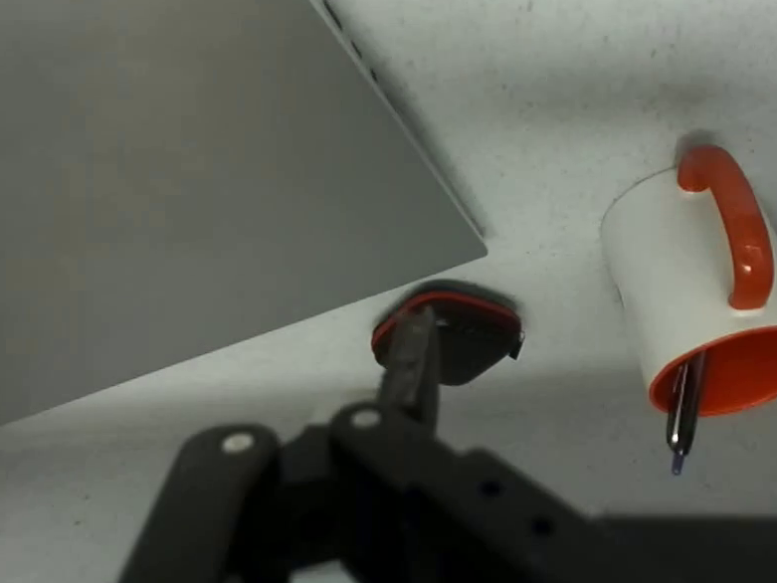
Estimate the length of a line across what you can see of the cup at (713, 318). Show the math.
True size ≈ 12.5 cm
Edges: (644, 180), (756, 405)
Apparent size = √((756 - 644)² + (405 - 180)²) = 251 px
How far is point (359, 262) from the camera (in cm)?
35.7
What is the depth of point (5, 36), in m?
0.233
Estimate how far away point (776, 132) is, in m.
0.350
